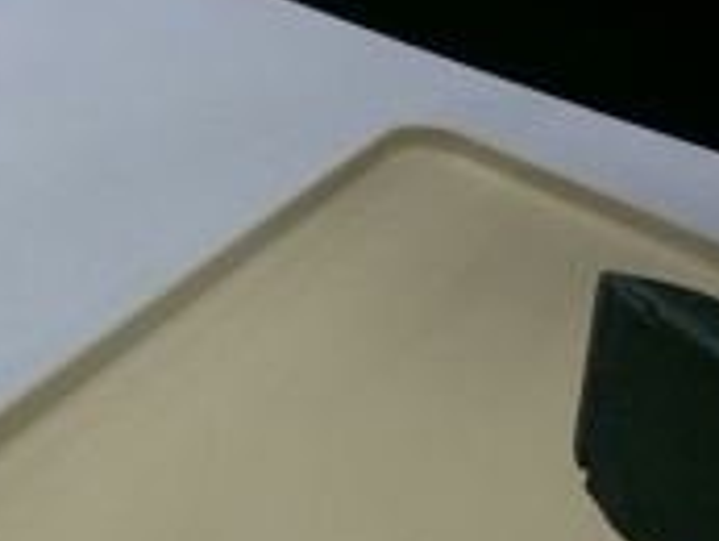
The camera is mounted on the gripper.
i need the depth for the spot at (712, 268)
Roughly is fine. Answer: Measured from the camera, the spot at (712, 268) is 45cm away.
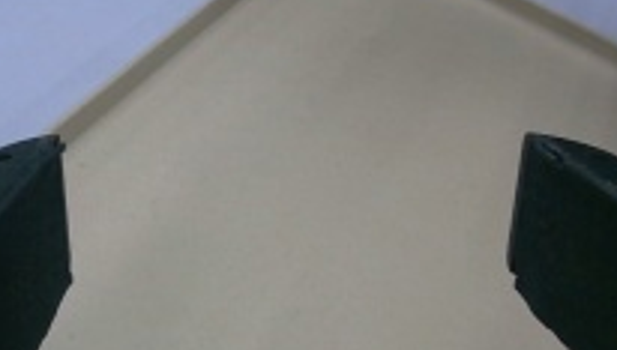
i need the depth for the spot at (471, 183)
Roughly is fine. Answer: Measured from the camera, the spot at (471, 183) is 29cm away.
